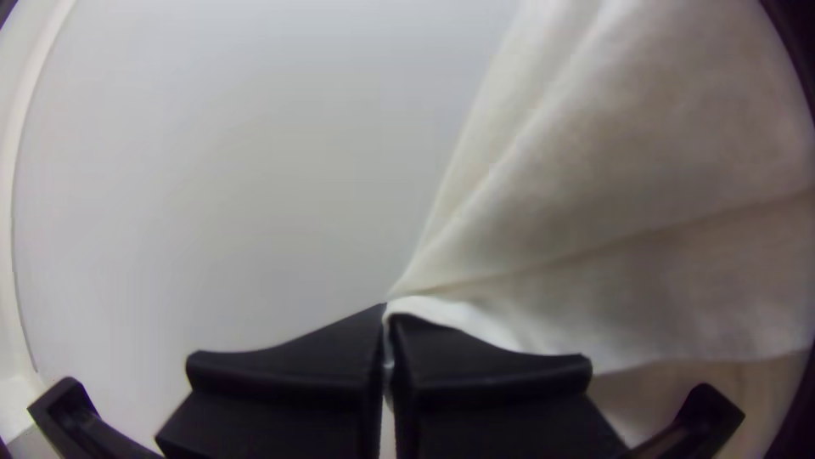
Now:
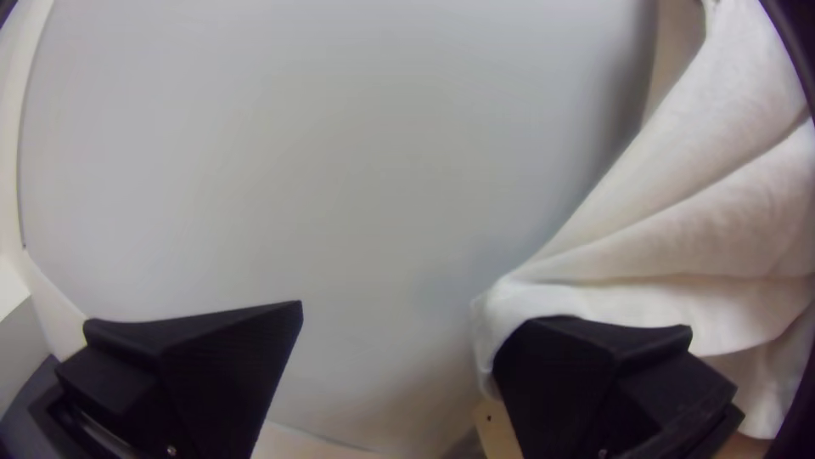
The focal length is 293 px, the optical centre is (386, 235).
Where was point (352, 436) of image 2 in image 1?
out of view
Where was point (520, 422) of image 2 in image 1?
on the gripper
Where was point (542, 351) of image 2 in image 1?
on the gripper
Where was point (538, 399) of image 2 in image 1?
on the gripper
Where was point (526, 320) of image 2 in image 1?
on the gripper
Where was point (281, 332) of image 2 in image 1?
on the gripper
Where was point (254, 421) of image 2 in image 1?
on the gripper
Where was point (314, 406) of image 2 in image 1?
out of view
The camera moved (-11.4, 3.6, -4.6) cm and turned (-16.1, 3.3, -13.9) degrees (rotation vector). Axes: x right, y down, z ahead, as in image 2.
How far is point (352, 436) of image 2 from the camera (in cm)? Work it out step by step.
Same point in image 1: out of view, so can't triangulate
Depth ≈ 50.3 cm
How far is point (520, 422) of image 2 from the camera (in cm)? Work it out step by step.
Same point in image 1: it moves with the camera, so can't triangulate
Depth ≈ 6.8 cm
